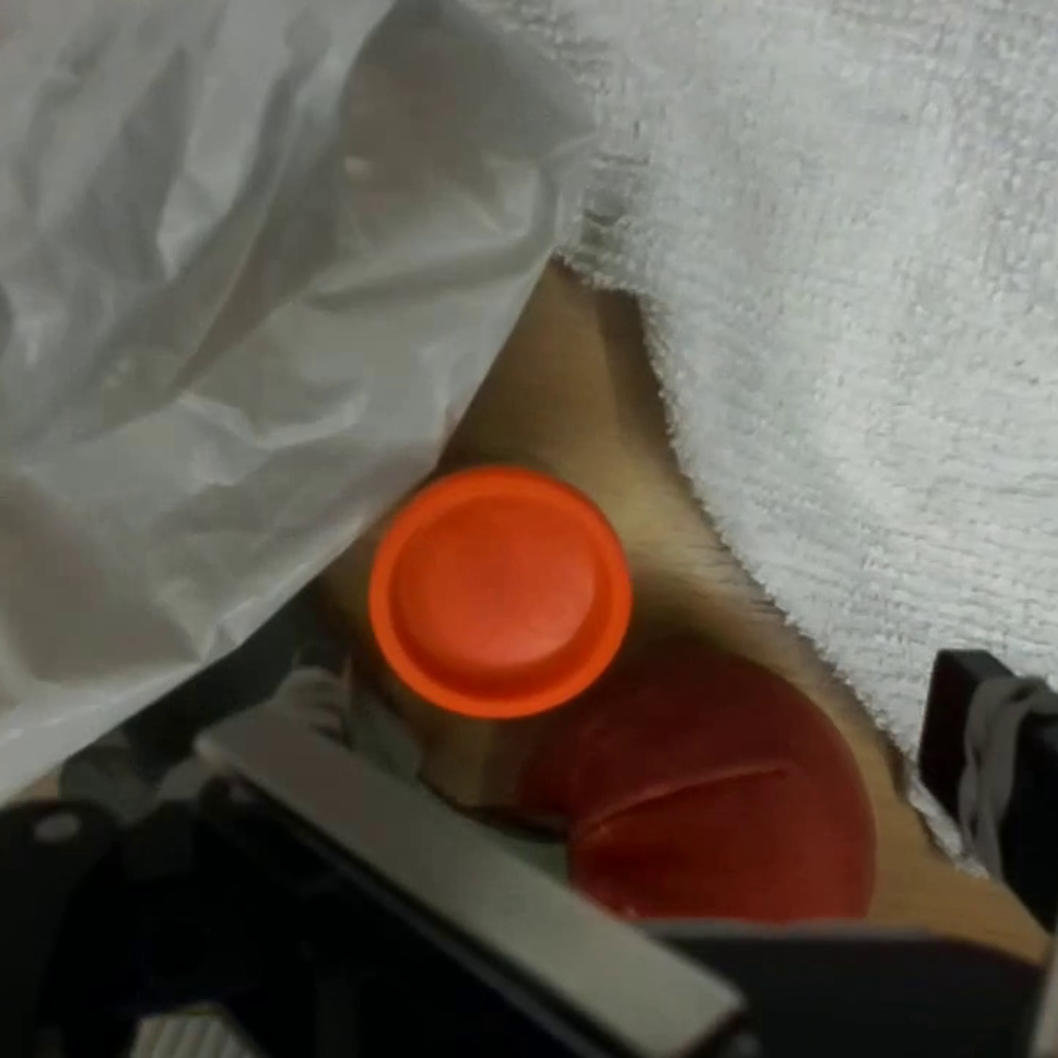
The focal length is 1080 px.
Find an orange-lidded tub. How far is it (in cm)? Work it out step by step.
Location: (500, 594)
Edge pixels: (368, 598), (631, 586)
Apparent size = √((631 - 368)² + (598 - 586)²) = 263 px
True size ≈ 4.9 cm
Distance from the camera = focal length · true size / apparent size = 1080 · 4.9 / 263 = 20.1 cm
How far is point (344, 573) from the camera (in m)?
0.26
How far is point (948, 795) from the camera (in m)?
0.16
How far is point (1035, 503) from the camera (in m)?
0.24
